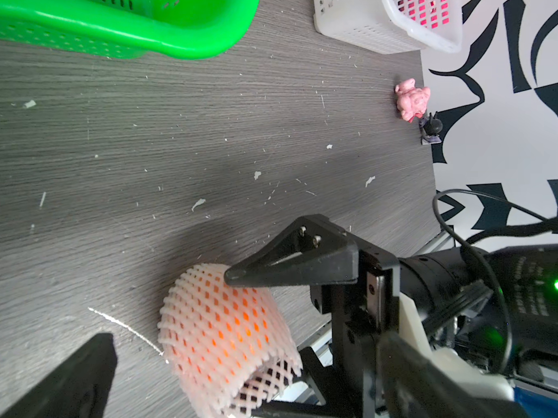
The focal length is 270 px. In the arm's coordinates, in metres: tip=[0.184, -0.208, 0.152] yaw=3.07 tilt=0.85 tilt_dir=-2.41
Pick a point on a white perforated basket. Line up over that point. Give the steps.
White perforated basket: pixel (387, 6)
Where the gripper would land: (126, 284)
Gap right in the image ≈ 0.202 m
Gap up in the image ≈ 0.238 m
Image right, in the arm's axes = (cos(yaw), sin(yaw)) = (cos(3.07), sin(3.07)) = (-0.997, 0.072)
Image up, in the arm's axes = (-sin(yaw), cos(yaw)) = (-0.072, -0.997)
Move = gap right × image right + gap up × image up = 0.202 × (-0.997, 0.072) + 0.238 × (-0.072, -0.997) = (-0.219, -0.223) m
Target = tip + move = (0.184, -0.208) + (-0.219, -0.223) = (-0.035, -0.431) m
Length of the move = √((-0.219)² + (-0.223)²) = 0.313 m
Lined up before the move (within 0.02 m)? 0.313 ≥ 0.02, so no
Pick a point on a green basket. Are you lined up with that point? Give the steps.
Green basket: pixel (119, 11)
Where the gripper would land: (126, 284)
Gap right in the image ≈ -0.035 m
Gap up in the image ≈ 0.126 m
Image right, in the arm's axes = (cos(yaw), sin(yaw)) = (cos(3.07), sin(3.07)) = (-0.997, 0.072)
Image up, in the arm's axes = (-sin(yaw), cos(yaw)) = (-0.072, -0.997)
Move = gap right × image right + gap up × image up = -0.035 × (-0.997, 0.072) + 0.126 × (-0.072, -0.997) = (0.026, -0.128) m
Target = tip + move = (0.184, -0.208) + (0.026, -0.128) = (0.210, -0.336) m
Length of the move = √(0.026² + (-0.128)²) = 0.131 m
Lined up (within 0.02 m)? 0.131 ≥ 0.02, so no
